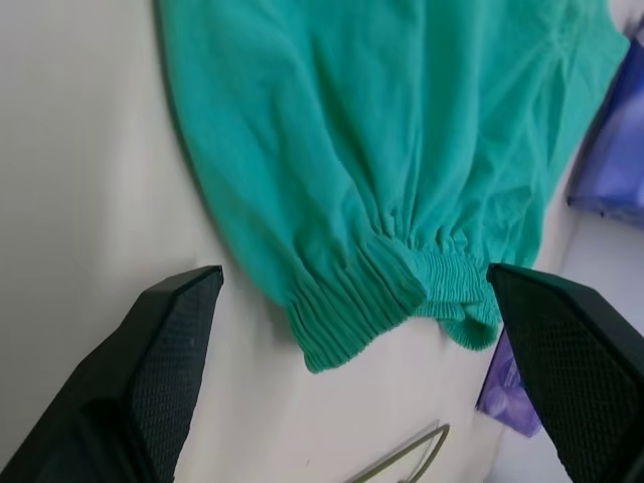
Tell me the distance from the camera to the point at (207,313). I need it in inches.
3
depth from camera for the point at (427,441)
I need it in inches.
14
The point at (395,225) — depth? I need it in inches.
6
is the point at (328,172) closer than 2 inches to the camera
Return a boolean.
false
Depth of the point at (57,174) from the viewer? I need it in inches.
3
